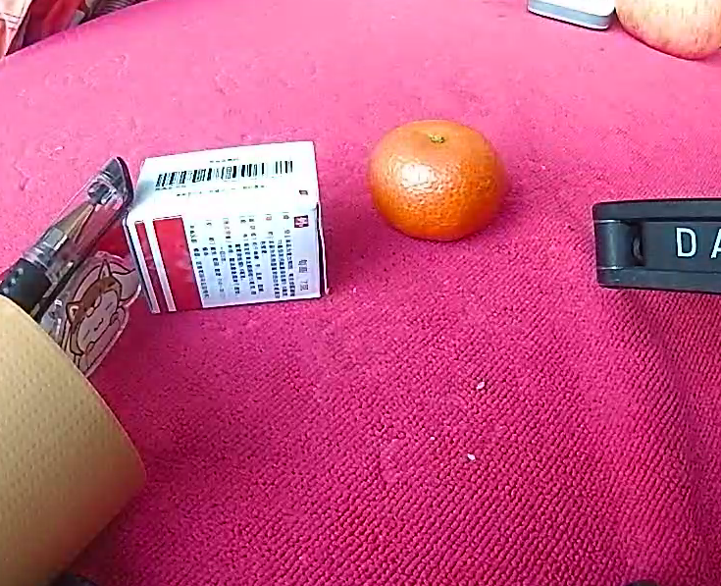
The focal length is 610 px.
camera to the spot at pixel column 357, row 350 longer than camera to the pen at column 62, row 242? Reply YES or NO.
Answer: YES
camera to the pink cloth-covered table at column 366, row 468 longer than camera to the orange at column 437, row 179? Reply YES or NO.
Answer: NO
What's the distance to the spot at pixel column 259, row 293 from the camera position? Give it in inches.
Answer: Approximately 6.3 in.
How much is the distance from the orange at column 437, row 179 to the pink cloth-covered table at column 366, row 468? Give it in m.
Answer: That's roughly 0.084 m.
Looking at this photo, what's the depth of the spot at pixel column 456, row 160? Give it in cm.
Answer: 17.0 cm, roughly.
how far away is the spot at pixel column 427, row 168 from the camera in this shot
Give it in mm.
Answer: Estimated at 169 mm.
